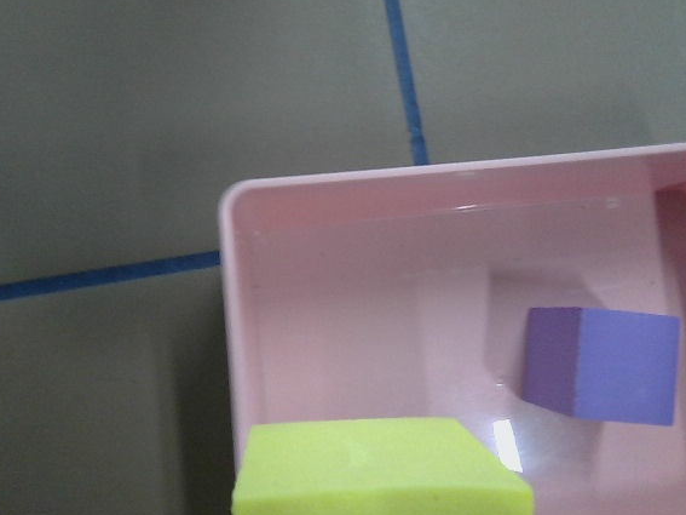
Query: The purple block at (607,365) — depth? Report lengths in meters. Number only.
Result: 0.318
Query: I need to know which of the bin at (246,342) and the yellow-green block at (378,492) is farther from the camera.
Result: bin
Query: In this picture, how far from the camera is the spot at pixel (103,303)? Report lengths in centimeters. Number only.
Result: 34.2
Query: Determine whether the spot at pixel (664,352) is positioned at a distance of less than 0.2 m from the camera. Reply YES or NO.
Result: NO
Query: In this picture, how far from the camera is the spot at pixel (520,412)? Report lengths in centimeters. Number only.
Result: 37.1
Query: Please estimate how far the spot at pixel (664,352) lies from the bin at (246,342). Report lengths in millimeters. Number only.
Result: 236
